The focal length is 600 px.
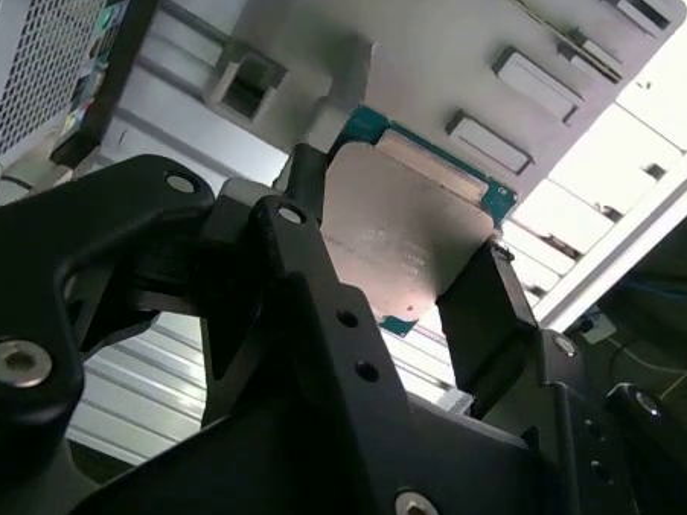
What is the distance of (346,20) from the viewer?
0.353 metres

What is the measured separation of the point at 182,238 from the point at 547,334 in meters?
0.073

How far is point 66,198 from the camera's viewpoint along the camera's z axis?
0.285ft

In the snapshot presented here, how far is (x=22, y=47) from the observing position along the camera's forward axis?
0.241m

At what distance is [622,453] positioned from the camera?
0.090 metres

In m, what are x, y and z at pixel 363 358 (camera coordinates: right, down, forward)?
(0.003, 0.013, 0.080)

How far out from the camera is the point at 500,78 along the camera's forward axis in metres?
0.353

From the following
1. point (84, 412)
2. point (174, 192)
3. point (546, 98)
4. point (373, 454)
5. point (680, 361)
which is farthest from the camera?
point (680, 361)

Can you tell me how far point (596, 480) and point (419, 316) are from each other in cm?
8.0

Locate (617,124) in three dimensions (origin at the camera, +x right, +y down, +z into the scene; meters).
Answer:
(0.178, -0.086, 0.384)

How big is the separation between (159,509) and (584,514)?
0.050m

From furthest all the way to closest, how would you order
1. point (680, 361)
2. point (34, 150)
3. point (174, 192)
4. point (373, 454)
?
point (680, 361) > point (34, 150) > point (174, 192) > point (373, 454)

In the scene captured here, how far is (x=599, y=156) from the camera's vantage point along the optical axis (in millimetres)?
396

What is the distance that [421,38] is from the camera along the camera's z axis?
0.356 m

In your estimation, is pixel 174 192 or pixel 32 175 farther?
pixel 32 175

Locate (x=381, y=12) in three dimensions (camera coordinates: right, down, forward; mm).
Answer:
(22, -143, 350)

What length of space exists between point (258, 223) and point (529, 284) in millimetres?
385

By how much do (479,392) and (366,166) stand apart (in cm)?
5.5

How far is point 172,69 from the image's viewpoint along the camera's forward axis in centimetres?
38.2

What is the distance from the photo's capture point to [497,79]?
0.366 metres

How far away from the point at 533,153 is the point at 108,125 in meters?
0.278

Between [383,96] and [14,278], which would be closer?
[14,278]

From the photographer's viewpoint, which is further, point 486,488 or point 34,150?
point 34,150
